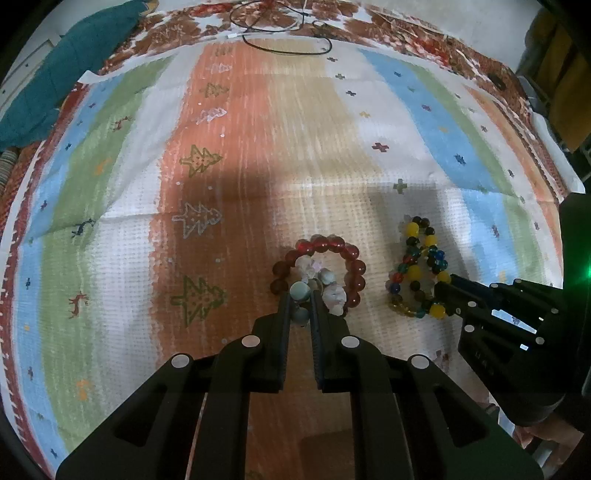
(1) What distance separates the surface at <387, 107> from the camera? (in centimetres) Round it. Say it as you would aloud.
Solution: Twenty-six centimetres
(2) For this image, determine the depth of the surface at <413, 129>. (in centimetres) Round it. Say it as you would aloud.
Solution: Twenty-five centimetres
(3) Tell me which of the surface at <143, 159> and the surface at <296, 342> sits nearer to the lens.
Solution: The surface at <296, 342>
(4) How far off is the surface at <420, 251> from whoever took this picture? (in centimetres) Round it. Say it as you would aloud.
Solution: Eighteen centimetres
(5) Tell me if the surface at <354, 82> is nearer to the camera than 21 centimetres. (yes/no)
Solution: No
